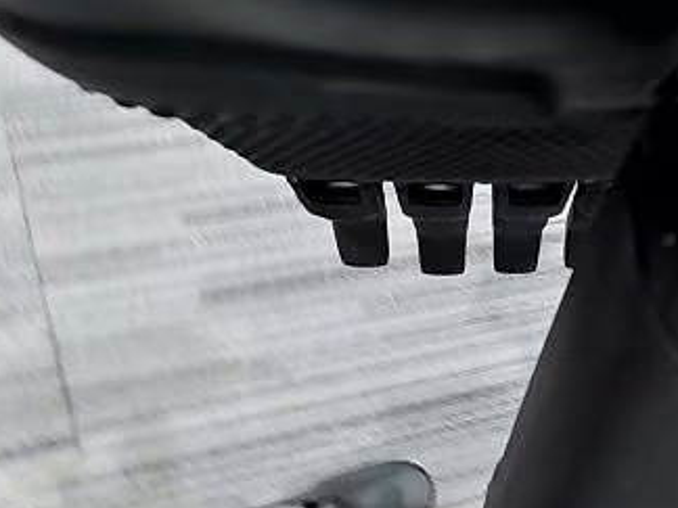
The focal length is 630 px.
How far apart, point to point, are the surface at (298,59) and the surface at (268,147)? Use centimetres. 2.3 cm
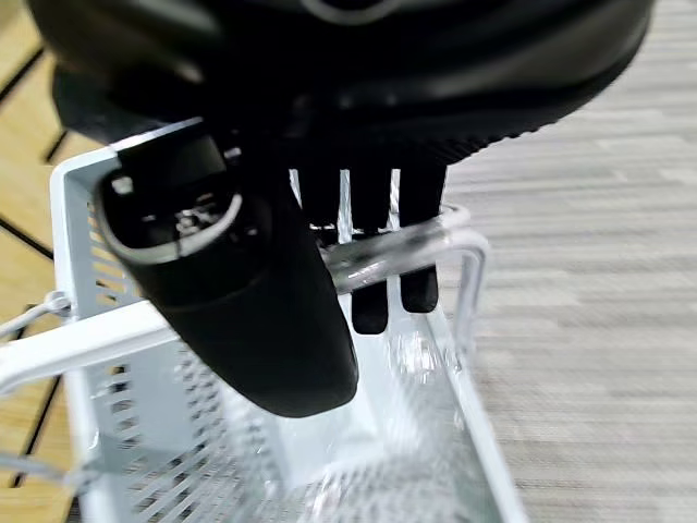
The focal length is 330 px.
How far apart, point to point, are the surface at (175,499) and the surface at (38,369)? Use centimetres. 19.5 cm
